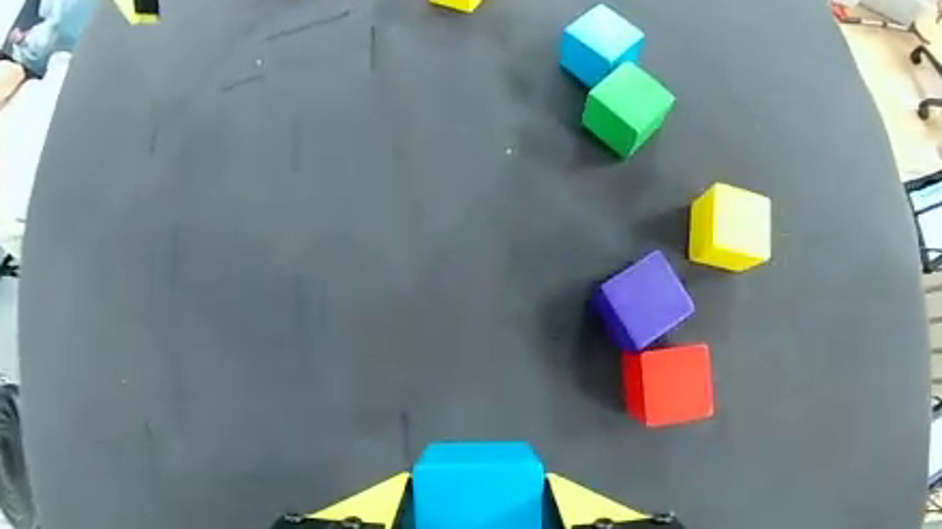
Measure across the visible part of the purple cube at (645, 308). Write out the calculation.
Real size ~ 3.1 cm
Edges: (621, 269), (662, 335)
Apparent size = sqrt((662 - 621)**2 + (335 - 269)**2) = 78 px
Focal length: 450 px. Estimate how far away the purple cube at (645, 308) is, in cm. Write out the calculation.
Distance = focal length * real size / apparent size = 450 * 3.1 / 78 = 17.9 cm
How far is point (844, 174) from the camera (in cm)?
19.8
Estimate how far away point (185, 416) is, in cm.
20.8
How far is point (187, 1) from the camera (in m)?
0.250
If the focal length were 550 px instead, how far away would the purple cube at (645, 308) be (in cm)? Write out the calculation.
Distance = focal length * real size / apparent size = 550 * 3.1 / 78 = 21.9 cm
